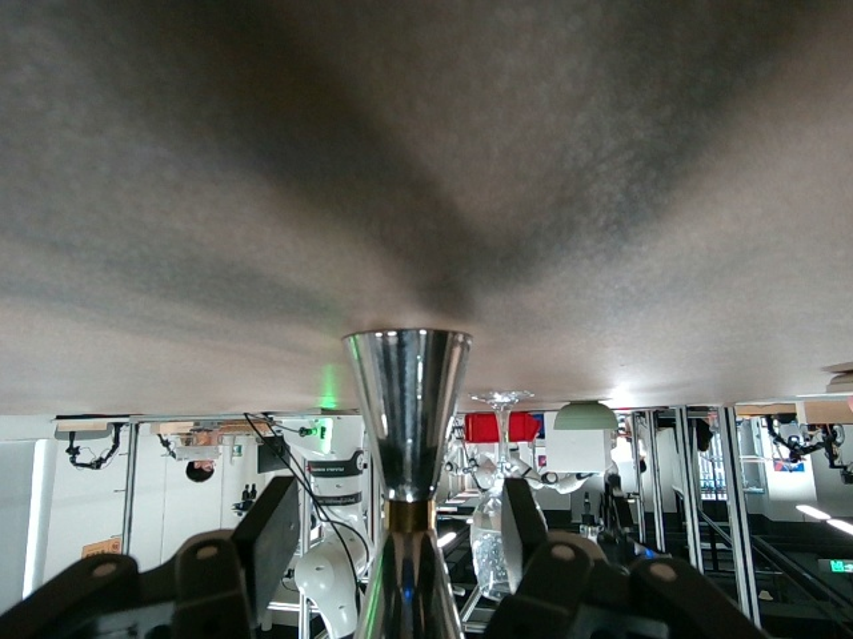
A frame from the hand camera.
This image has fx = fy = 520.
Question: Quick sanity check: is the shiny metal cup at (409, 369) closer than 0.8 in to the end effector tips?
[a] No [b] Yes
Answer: a

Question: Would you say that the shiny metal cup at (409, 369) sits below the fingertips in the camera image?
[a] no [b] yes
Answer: a

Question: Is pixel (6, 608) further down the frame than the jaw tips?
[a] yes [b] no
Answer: a

